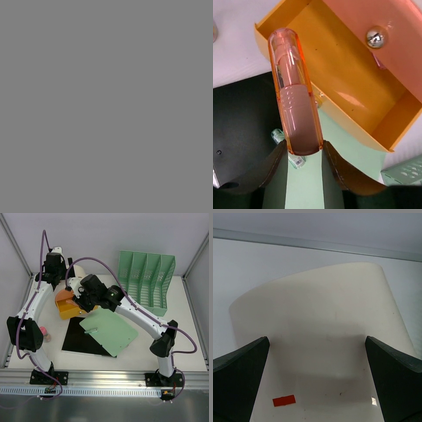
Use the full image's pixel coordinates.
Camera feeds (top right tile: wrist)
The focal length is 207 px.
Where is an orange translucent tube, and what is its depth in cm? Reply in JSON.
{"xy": [294, 90], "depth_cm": 14.4}
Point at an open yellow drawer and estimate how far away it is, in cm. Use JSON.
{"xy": [345, 68], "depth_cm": 31.7}
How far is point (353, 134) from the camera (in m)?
0.298
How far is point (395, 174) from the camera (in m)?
0.397
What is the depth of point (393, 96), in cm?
32.7
